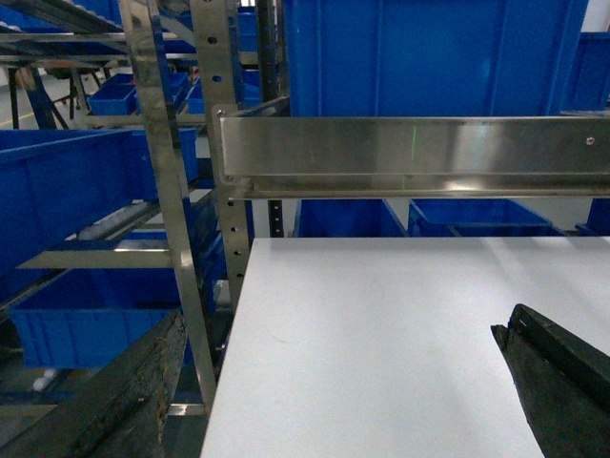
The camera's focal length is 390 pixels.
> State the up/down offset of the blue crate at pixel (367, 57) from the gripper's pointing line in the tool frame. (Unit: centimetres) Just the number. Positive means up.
2.6
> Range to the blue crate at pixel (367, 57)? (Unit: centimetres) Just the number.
42.8
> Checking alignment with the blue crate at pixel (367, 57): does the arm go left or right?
right
